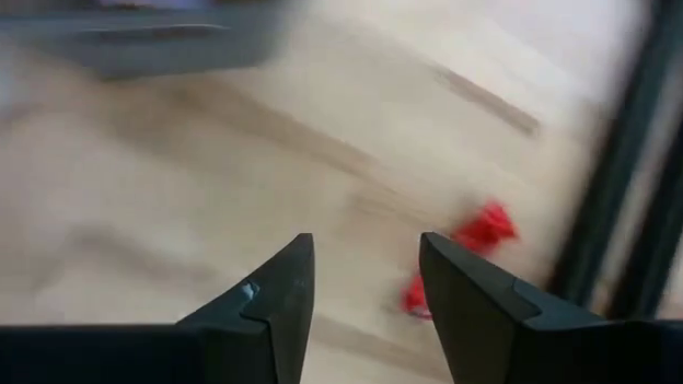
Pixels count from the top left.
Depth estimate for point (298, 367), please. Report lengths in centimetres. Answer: 8.1 centimetres.
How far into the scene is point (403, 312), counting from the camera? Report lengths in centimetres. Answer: 22.7 centimetres.
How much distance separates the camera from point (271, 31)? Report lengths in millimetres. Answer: 213 millimetres.
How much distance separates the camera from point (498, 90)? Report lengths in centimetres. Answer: 24.0 centimetres.
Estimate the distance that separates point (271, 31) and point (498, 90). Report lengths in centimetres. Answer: 15.2 centimetres.
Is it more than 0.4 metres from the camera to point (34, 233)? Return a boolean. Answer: False
